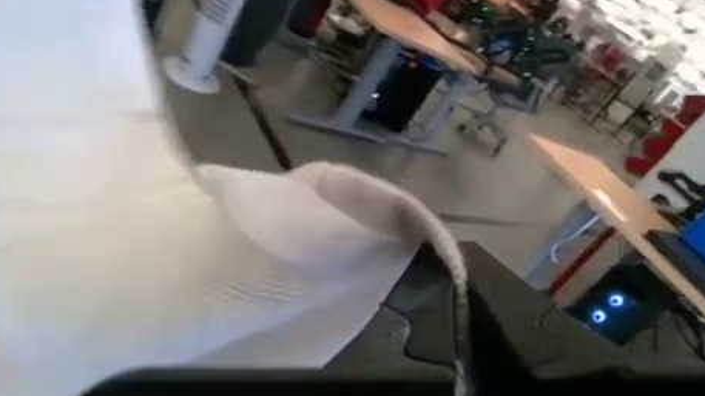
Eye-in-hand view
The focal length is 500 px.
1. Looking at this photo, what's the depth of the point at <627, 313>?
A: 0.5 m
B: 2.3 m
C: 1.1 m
B
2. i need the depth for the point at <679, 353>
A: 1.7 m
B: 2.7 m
B
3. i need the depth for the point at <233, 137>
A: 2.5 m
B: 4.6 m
A
